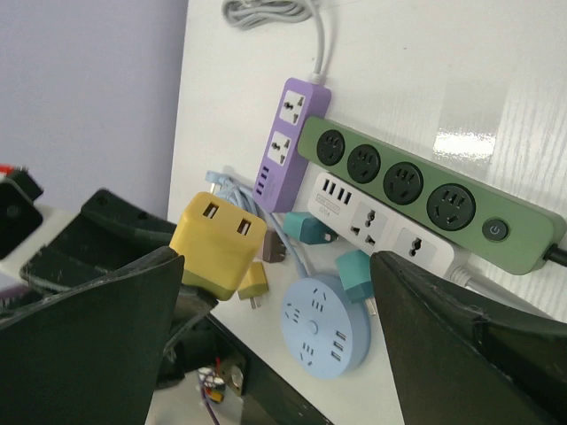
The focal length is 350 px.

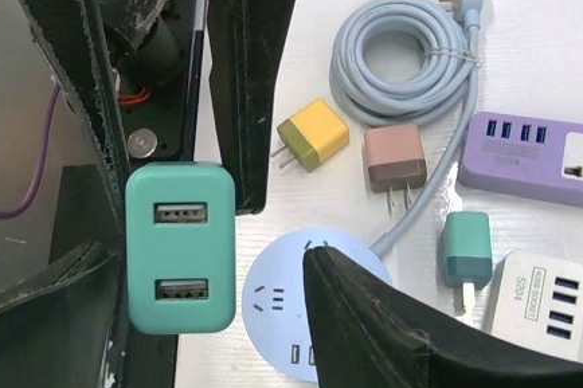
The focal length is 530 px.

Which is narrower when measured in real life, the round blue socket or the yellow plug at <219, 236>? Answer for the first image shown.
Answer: yellow plug
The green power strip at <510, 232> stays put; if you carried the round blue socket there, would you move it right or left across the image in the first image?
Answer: right
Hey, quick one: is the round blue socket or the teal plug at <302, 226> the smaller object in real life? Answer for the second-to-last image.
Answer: teal plug
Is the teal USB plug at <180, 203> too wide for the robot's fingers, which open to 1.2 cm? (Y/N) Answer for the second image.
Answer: Y
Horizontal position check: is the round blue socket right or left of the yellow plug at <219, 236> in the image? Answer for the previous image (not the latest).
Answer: right
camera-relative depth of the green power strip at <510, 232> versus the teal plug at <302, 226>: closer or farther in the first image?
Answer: closer
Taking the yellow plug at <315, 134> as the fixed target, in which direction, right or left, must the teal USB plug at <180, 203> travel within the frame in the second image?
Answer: right
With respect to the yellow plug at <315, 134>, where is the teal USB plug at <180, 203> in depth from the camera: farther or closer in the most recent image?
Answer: closer
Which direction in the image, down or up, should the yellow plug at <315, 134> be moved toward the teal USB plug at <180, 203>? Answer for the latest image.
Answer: down
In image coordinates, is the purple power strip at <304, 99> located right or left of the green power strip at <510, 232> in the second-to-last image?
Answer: left
